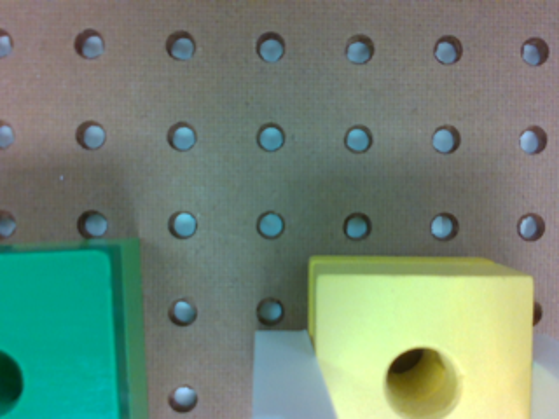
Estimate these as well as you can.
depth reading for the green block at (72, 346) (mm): 124
